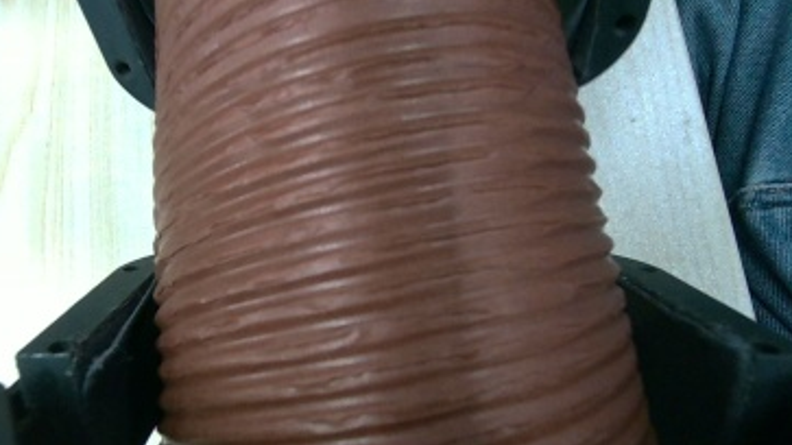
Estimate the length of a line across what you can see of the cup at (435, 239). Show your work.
True size ≈ 6.4 cm
Edge pixels: (158, 239), (607, 239)
Size in the image = 607 - 158 = 449 px
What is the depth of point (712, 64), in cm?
19.5
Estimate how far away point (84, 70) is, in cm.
19.3
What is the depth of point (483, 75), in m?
0.057
